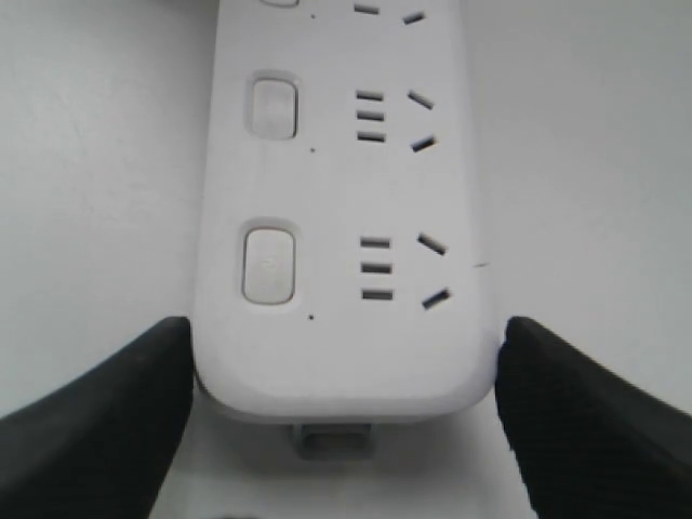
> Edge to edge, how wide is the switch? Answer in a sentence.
The width across the switch works out to 0.4 in.
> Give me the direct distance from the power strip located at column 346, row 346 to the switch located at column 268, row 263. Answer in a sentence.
The segment joining the power strip and the switch has a length of 0.9 in.
